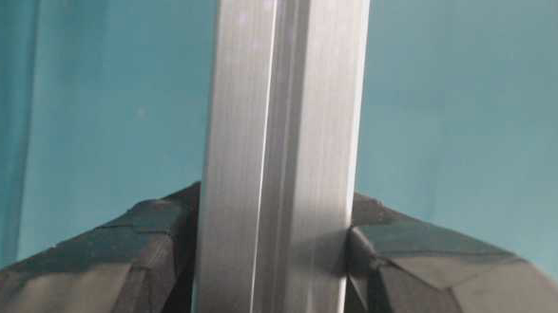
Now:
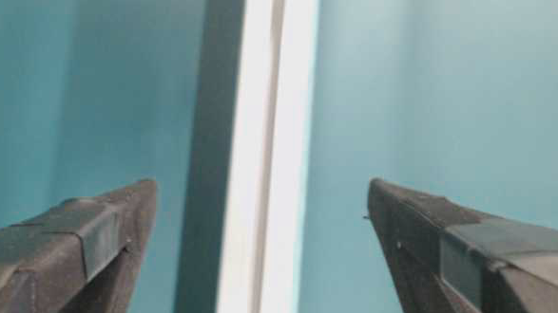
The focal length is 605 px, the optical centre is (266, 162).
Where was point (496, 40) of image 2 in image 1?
[413, 5]
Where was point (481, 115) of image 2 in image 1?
[396, 59]
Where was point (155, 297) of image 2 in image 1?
[179, 173]
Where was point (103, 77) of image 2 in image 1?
[142, 29]
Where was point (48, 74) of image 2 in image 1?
[106, 27]
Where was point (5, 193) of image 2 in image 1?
[83, 107]
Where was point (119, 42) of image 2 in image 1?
[152, 4]
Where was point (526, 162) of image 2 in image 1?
[422, 93]
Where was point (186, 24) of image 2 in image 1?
out of view
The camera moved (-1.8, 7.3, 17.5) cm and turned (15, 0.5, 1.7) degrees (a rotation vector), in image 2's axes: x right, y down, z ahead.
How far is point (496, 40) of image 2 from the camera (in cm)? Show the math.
Same point in image 1: (413, 5)
Lens distortion: small
Corrected for the turn = (413, 5) rotated by (-15, -0.5, -1.7) degrees = (400, 163)
Disparity in y = 163 - 40 = 123 px
Pixels from centre = 163 - 162 = 1 px
Depth = (focal length × move down - pixels from centre × move ahead) / disparity = (605 × 7.3 - 1 × 17.5) / 123 = (4416.5 - 17.5) / 123 = 4399 / 123 = 35.8 cm
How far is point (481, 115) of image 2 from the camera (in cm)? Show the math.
Same point in image 1: (396, 59)
Lens distortion: small
Corrected for the turn = (396, 59) rotated by (-15, -0.5, -1.7) degrees = (388, 215)
Disparity in y = 215 - 115 = 100 px
Pixels from centre = 215 - 162 = 53 px
Depth = (focal length × move down - pixels from centre × move ahead) / disparity = (605 × 7.3 - 53 × 17.5) / 100 = (4416.5 - 927.5) / 100 = 3489 / 100 = 34.9 cm
